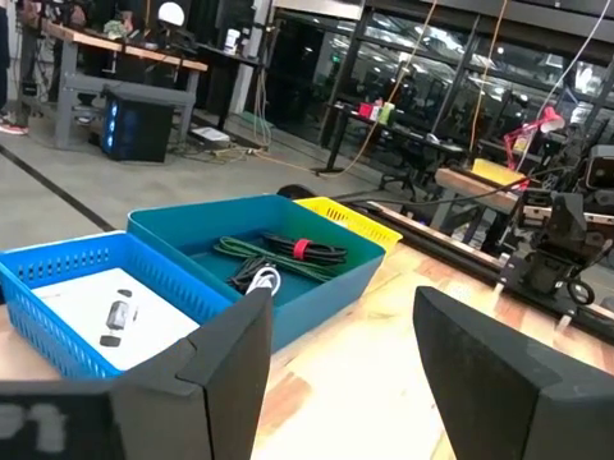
> What's the depth of the spot at (320, 151) in this frame? Roughly is fine. Answer in a sentence.
In this image, the depth of the spot at (320, 151) is roughly 5.3 m.
> the spot at (1, 54) vs the spot at (102, 226), which is further away
Answer in a sentence.
When the spot at (1, 54) and the spot at (102, 226) are compared by camera distance, the farther is the spot at (1, 54).
> Say the depth of the spot at (334, 97). Roughly is fine. Answer in a sentence.
The range from the camera to the spot at (334, 97) is 4.9 m.
